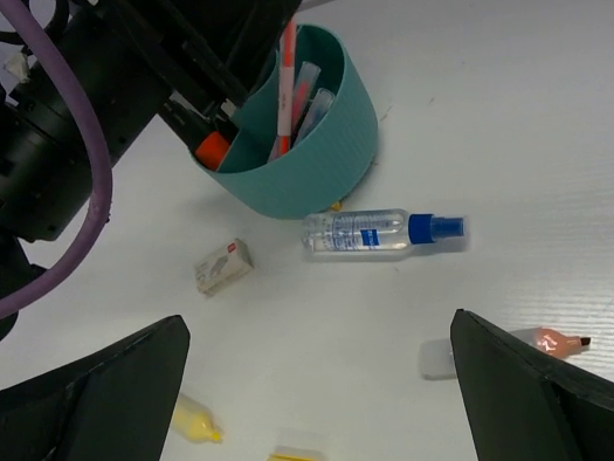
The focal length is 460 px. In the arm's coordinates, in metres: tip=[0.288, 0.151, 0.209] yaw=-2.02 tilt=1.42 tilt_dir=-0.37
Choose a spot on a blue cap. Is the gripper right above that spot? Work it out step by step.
Blue cap: at (422, 228)
Spot straight below the gripper: (458, 427)
Gap right in the image ~ 0.000 m
Gap up in the image ~ 0.134 m
Image right, in the arm's axes = (cos(yaw), sin(yaw)) = (cos(-2.02), sin(-2.02)) = (-0.434, -0.901)
Image up, in the arm's axes = (-sin(yaw), cos(yaw)) = (0.901, -0.434)
Move = gap right * image right + gap up * image up = 0.000 * (-0.434, -0.901) + 0.134 * (0.901, -0.434) = (0.121, -0.058) m
Target = tip + move = (0.288, 0.151) + (0.121, -0.058) = (0.409, 0.093) m
Distance to move = sqrt(0.121**2 + (-0.058)**2) = 0.134 m
Lined up (within 0.02 m)? 0.134 >= 0.02, so no
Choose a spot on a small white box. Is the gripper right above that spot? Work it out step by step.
Small white box: at (222, 266)
Spot straight below the gripper: (458, 427)
Gap right in the image ~ -0.185 m
Gap up in the image ~ 0.153 m
Image right, in the arm's axes = (cos(yaw), sin(yaw)) = (cos(-2.02), sin(-2.02)) = (-0.434, -0.901)
Image up, in the arm's axes = (-sin(yaw), cos(yaw)) = (0.901, -0.434)
Move = gap right * image right + gap up * image up = -0.185 * (-0.434, -0.901) + 0.153 * (0.901, -0.434) = (0.218, 0.100) m
Target = tip + move = (0.288, 0.151) + (0.218, 0.100) = (0.506, 0.251) m
Distance to move = sqrt(0.218**2 + 0.100**2) = 0.240 m
Lined up (within 0.02 m)? 0.240 >= 0.02, so no
